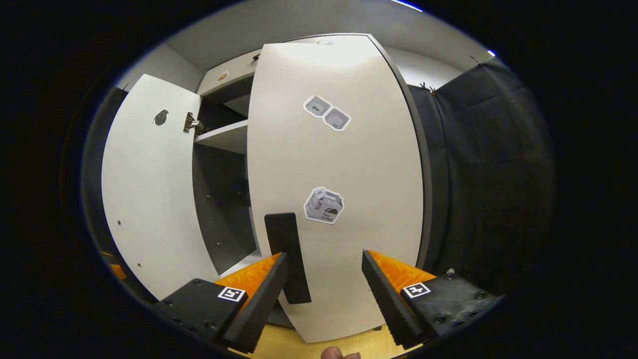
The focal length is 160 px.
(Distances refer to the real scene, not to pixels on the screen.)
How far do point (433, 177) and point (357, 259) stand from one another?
0.874 metres

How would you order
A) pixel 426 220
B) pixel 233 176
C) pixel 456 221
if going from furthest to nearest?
pixel 456 221 → pixel 233 176 → pixel 426 220

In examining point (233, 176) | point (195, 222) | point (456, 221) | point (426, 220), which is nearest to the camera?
point (426, 220)

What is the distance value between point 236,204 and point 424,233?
54.6cm

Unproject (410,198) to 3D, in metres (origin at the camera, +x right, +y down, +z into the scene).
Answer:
(0.146, 0.026, 0.230)

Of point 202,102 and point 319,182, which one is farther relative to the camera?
point 202,102

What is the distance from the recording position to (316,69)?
228mm

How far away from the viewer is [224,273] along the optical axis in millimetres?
344

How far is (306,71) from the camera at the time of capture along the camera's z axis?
228 mm

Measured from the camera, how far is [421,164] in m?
0.227

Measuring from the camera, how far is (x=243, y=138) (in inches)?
14.73

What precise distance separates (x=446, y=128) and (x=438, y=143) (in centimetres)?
15.6

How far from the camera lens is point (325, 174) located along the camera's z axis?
0.233 m

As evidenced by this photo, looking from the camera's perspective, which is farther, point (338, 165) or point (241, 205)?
point (241, 205)

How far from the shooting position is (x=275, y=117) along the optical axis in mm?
228

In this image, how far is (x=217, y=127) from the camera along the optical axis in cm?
38.3

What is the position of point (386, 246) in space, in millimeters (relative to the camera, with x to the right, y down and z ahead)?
(111, 119, 235)

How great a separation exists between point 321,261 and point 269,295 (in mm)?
171

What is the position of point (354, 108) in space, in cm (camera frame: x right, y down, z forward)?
(5.4, -13.8, 23.1)

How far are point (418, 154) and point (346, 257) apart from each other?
0.744ft

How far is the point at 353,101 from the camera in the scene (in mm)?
231

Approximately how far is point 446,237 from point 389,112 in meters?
1.061
